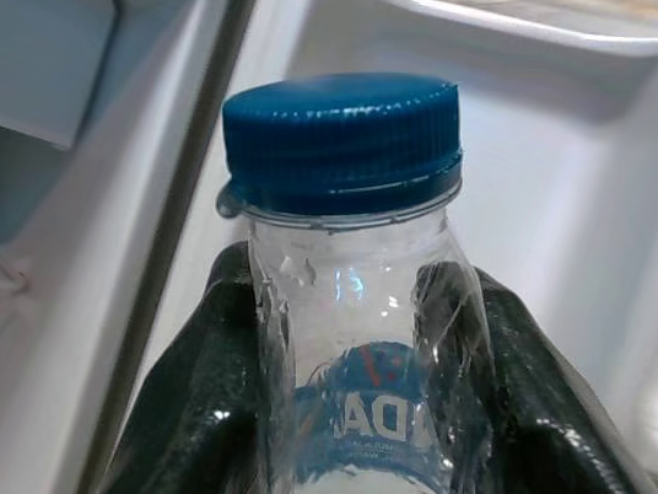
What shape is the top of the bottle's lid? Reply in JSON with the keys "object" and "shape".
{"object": "bottle lid", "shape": "round"}

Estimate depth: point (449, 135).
roughly 6.3cm

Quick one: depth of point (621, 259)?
roughly 19.5cm

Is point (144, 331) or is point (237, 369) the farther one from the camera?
point (144, 331)

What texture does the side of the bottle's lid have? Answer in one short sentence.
It has fine vertical ridges all the way around.

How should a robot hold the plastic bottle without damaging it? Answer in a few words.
Grip gently, avoid crushing it

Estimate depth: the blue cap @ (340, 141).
roughly 5.8cm

